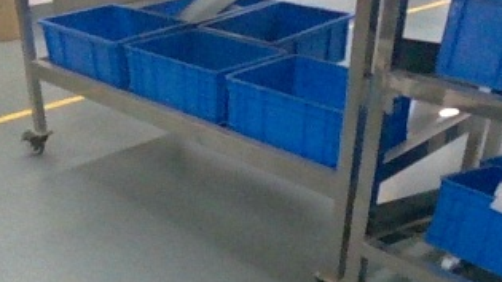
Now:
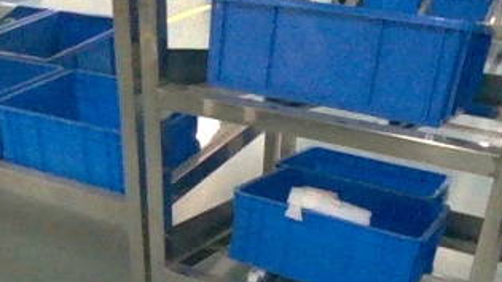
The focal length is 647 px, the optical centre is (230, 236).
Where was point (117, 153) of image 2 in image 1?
[334, 131]
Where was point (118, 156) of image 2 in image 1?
[335, 134]
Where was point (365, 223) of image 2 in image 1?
out of view
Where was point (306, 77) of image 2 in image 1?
out of view
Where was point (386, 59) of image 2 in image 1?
out of view
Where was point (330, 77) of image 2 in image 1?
out of view
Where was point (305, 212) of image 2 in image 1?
out of view
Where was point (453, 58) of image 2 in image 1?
out of view
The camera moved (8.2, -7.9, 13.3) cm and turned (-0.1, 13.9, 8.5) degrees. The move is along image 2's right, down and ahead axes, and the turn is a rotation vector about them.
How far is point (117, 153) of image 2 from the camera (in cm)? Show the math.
Match in image 1: (334, 131)
Lens distortion: small
With the camera's turn undone = (334, 131) rotated by (0.1, -13.9, -8.5) degrees = (160, 128)
Disparity in x = 160 - 117 = 43 px
Pixels from centre = 160 - 230 = -70 px
Depth = (focal length * move right - pixels from centre * move ahead) / disparity = (647 * 8.2 - (-70) * 13.3) / 43 = (5305.4 - (-931)) / 43 = 6236.4 / 43 = 145.0 cm
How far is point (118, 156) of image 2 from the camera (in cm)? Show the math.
Match in image 1: (335, 134)
Lens distortion: small
With the camera's turn undone = (335, 134) rotated by (0.1, -13.9, -8.5) degrees = (161, 131)
Disparity in x = 161 - 118 = 43 px
Pixels from centre = 161 - 230 = -69 px
Depth = (focal length * move right - pixels from centre * move ahead) / disparity = (647 * 8.2 - (-69) * 13.3) / 43 = (5305.4 - (-917.7)) / 43 = 6223.1 / 43 = 144.7 cm
